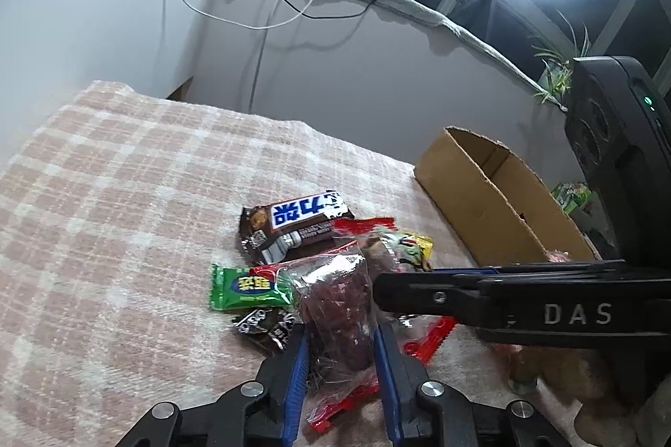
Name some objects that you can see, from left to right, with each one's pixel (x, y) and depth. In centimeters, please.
green candy wrapper: [232, 288]; 13.7 cm
brown chocolate bar: [267, 233]; 15.9 cm
black candy wrapper: [269, 328]; 13.1 cm
cardboard box: [504, 214]; 20.6 cm
green potted plant: [557, 80]; 47.3 cm

